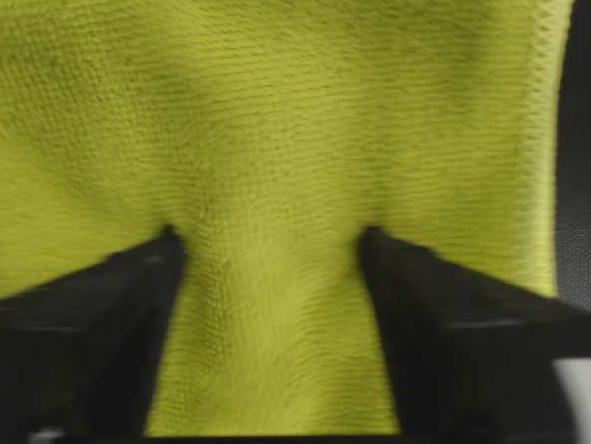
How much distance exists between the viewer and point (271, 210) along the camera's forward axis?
0.157 metres

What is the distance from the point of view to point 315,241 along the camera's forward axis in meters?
0.160

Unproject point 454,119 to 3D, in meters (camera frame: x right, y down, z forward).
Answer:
(0.038, -0.025, 0.153)

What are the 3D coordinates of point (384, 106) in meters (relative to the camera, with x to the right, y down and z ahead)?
(0.022, -0.028, 0.154)

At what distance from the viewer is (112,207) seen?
0.517 feet

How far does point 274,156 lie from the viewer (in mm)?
154

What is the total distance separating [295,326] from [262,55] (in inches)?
2.68

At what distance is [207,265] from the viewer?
0.159 meters

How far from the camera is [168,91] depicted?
15.0 centimetres

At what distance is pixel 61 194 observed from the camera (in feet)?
0.516

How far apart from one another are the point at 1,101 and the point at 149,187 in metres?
0.041

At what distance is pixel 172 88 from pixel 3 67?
41 millimetres

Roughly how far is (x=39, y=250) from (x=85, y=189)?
0.020 metres

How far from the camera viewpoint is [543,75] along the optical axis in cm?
12.3

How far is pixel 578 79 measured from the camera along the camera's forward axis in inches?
5.68

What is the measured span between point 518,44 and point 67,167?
10.7 centimetres

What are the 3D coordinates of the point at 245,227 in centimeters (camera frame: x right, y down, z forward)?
(-1.2, 0.1, 15.7)

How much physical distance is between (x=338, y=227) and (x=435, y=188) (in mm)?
26
